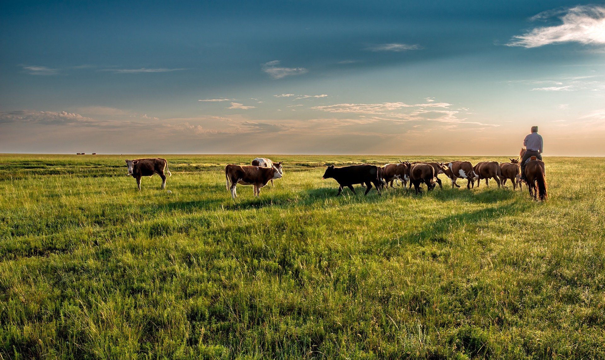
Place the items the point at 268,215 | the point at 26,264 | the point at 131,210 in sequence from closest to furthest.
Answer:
the point at 26,264 < the point at 268,215 < the point at 131,210

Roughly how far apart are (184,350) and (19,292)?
161 inches

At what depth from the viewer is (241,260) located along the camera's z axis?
6.72 metres

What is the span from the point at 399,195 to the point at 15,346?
13.9m

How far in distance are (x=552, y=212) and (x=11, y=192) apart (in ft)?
83.0

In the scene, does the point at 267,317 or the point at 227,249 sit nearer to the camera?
the point at 267,317

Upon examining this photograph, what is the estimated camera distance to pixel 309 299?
4.88 metres

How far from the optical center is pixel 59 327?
453 cm

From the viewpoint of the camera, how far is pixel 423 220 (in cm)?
969

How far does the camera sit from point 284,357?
3717mm

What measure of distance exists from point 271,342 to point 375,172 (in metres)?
12.6

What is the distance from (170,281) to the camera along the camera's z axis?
19.2 feet

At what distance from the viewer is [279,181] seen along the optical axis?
70.9 ft

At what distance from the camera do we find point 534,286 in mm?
5316

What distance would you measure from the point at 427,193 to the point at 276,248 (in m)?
10.9

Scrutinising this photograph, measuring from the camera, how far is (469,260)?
6316mm

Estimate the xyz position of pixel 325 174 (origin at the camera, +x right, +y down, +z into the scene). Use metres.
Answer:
(1.25, -0.32, 16.41)

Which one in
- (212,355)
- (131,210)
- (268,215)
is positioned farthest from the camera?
(131,210)

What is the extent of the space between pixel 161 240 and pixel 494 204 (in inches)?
497

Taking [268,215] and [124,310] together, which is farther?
[268,215]

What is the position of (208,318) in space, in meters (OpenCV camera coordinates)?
(-1.45, 2.13, 4.66)

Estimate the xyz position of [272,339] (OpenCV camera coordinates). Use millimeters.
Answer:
(-397, 2130, 4035)

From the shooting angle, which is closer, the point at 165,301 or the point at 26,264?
the point at 165,301
